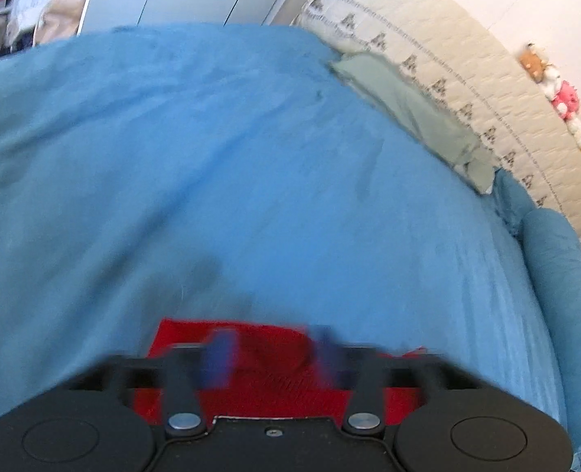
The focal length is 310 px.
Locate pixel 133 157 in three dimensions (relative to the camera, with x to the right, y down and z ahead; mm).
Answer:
(-127, -67, 218)

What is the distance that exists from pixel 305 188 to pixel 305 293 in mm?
130

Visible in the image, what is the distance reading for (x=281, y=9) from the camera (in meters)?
1.109

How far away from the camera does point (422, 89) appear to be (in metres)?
0.967

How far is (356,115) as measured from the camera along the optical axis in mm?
611

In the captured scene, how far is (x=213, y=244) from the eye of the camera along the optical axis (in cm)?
21.1

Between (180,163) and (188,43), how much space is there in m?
0.314

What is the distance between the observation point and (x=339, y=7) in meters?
1.007

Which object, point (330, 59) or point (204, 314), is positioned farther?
point (330, 59)

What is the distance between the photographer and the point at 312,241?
271mm

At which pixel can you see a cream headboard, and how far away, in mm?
[462, 76], 1011 mm

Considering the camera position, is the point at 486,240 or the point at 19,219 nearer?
the point at 19,219

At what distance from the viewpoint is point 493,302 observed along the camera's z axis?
1.437 ft

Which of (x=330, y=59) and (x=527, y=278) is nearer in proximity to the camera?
(x=527, y=278)

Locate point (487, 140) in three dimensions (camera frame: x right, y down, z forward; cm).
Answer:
(88.4, -44.9, 110.4)

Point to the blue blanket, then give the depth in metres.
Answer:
(237, 186), 0.264 metres

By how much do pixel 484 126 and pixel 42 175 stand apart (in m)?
1.459

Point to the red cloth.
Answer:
(274, 385)

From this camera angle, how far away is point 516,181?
1.041 meters

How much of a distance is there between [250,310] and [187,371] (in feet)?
0.376
